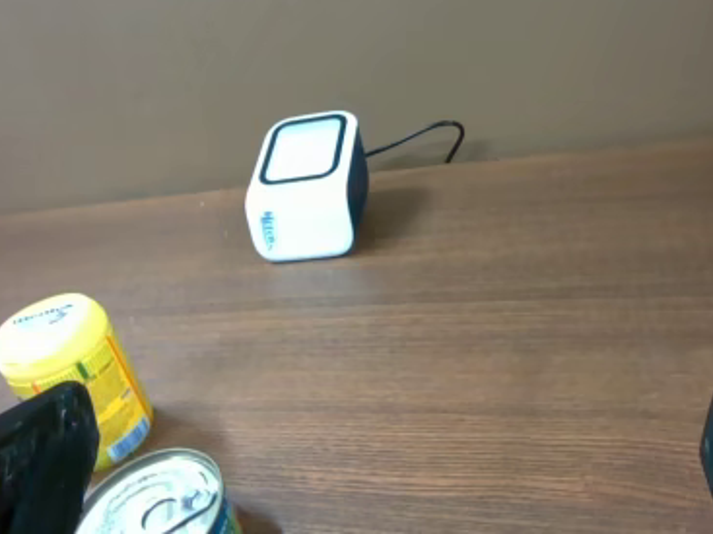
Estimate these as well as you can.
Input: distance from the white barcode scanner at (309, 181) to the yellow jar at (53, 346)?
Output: about 23.6 centimetres
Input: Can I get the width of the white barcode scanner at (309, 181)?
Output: about 10.4 centimetres
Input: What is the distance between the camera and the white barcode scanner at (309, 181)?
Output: about 52.0 centimetres
